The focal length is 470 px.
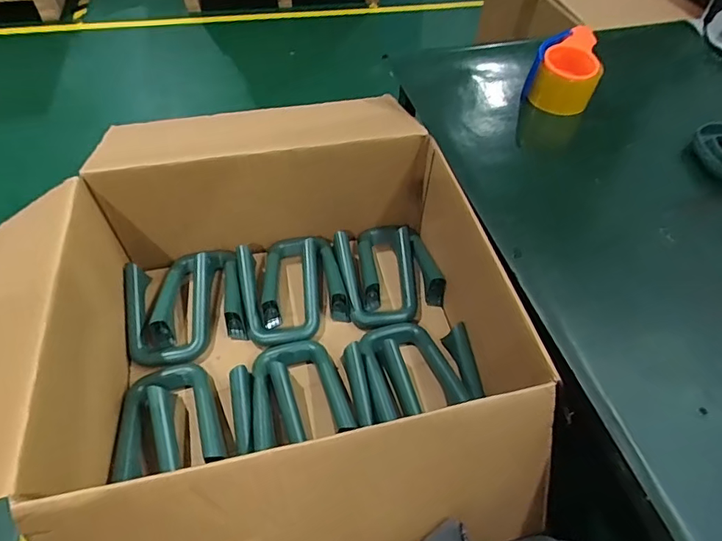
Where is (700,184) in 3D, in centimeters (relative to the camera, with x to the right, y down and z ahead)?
(45.8, -11.6, 62.7)

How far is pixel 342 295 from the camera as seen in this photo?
679 mm

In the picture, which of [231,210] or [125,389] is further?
[231,210]

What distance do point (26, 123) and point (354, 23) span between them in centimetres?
145.1

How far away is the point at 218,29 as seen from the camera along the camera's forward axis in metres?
2.125

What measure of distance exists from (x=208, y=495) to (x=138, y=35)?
7.247ft

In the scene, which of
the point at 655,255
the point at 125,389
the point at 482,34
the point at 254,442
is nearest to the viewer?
the point at 254,442

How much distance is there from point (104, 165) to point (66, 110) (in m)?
1.472

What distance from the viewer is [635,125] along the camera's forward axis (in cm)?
69.5

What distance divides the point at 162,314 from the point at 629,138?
28.85 inches

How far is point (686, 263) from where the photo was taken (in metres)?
0.666

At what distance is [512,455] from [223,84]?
1848 mm

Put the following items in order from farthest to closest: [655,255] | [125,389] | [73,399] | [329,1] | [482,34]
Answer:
[329,1] > [482,34] > [655,255] > [125,389] > [73,399]

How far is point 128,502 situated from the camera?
39.3 cm

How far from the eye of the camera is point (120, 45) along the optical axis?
1.978 metres

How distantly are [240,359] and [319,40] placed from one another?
1.797 meters

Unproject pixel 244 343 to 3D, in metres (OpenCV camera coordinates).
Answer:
(-0.170, 0.106, 0.683)

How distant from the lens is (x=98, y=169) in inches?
24.17

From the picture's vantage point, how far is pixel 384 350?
2.080ft

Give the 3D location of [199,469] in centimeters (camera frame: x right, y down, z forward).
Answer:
(-13.7, 16.9, 40.2)

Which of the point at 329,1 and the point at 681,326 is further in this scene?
the point at 329,1

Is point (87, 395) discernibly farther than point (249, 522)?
Yes

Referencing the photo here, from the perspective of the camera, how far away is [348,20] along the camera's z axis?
2.274 m
